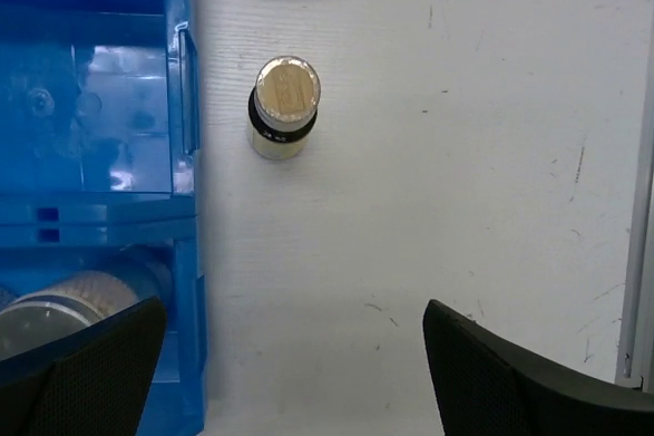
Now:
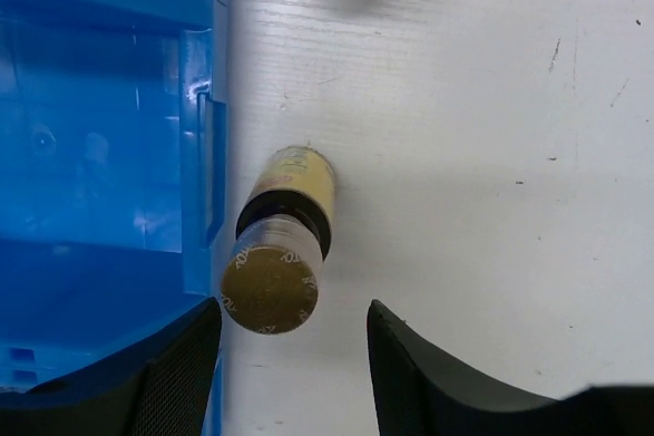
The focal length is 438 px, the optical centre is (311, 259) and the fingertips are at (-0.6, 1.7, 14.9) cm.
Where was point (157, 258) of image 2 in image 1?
[143, 194]
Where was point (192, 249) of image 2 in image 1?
[179, 153]
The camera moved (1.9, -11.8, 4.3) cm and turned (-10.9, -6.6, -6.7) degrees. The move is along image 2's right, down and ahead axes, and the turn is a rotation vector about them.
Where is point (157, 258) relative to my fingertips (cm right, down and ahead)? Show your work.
Match in image 1: (143, 194)
Lens distortion: small
Corrected for the turn = (143, 194) rotated by (10.9, 6.6, 6.7) degrees = (205, 92)
Parallax in y = 92 - 258 = -166 px
Pixels from centre = 92 - 259 = -167 px
Depth = (focal length * move down - pixels from centre * move ahead) / parallax = (438 * (-11.8) - (-167) * 4.3) / (-166) = (-5168.4 - (-718.1)) / (-166) = -4450.3 / (-166) = 26.8 cm
Right of the camera = (x - centre x) * depth / focal length = (157 - 311) * 26.8 / 438 = -9.4 cm
Down from the camera = (y - centre y) * depth / focal length = (258 - 259) * 26.8 / 438 = -0.1 cm
From the fingertips = (right, down, depth) - fingertips = (-9.4, -0.1, 26.8) - (-0.6, 1.7, 14.9) = (-8.8, -1.8, 11.9) cm
Is that point where the fingertips would close? no
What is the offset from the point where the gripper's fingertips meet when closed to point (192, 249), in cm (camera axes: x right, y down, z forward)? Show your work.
Match in image 1: (179, 153)
Lens distortion: small
Corrected for the turn = (179, 153) rotated by (10.9, 6.6, 6.7) degrees = (244, 51)
Parallax in y = 51 - 249 = -198 px
Pixels from centre = 51 - 259 = -208 px
Depth = (focal length * move down - pixels from centre * move ahead) / parallax = (438 * (-11.8) - (-208) * 4.3) / (-198) = (-5168.4 - (-894.4)) / (-198) = -4274 / (-198) = 21.6 cm
Right of the camera = (x - centre x) * depth / focal length = (192 - 311) * 21.6 / 438 = -5.9 cm
Down from the camera = (y - centre y) * depth / focal length = (249 - 259) * 21.6 / 438 = -0.5 cm
From the fingertips = (right, down, depth) - fingertips = (-5.9, -0.5, 21.6) - (-0.6, 1.7, 14.9) = (-5.3, -2.2, 6.7) cm
Is that point where the fingertips would close? no
